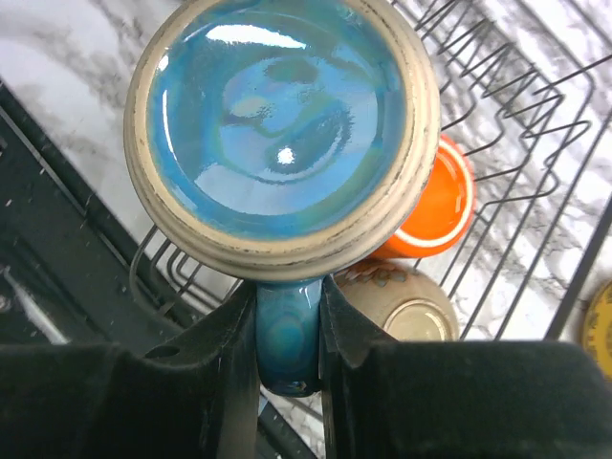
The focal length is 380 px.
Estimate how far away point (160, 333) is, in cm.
28.4
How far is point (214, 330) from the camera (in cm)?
8.6
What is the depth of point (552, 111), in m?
0.409
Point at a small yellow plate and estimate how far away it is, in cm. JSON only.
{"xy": [591, 327], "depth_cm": 40.7}
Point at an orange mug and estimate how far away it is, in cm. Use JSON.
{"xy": [438, 222], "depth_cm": 23.5}
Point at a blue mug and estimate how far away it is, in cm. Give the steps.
Position in the image: (281, 126)
Endpoints: (129, 90), (394, 231)
Apparent size = √((394 − 129)² + (231 − 90)²) = 300 px
Real size ≈ 7.6 cm
Distance from the camera = focal length × real size ÷ apparent size = 380 × 7.6 ÷ 300 = 9.6 cm
